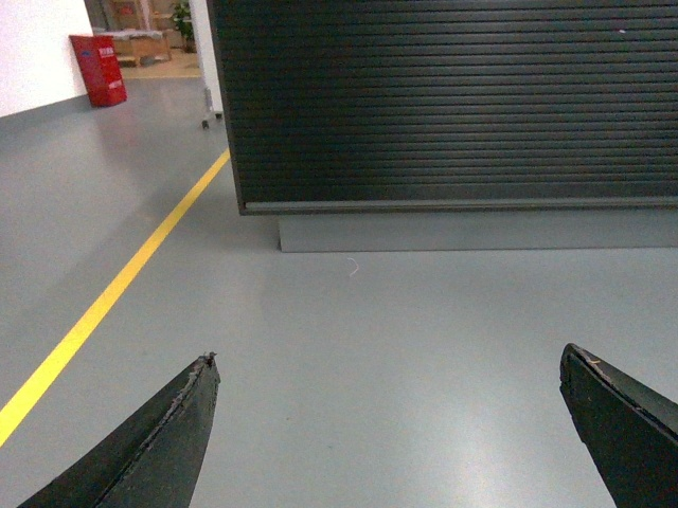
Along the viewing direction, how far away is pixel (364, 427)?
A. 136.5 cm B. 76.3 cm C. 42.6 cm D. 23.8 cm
B
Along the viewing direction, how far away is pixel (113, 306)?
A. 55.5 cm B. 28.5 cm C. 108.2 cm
C
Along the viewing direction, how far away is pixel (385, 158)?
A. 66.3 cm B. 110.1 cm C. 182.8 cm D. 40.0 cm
B
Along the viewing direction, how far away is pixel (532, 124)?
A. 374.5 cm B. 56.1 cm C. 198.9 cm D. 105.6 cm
D
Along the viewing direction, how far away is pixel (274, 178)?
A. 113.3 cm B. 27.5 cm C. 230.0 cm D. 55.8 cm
A
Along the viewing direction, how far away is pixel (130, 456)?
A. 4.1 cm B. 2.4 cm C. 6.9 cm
C
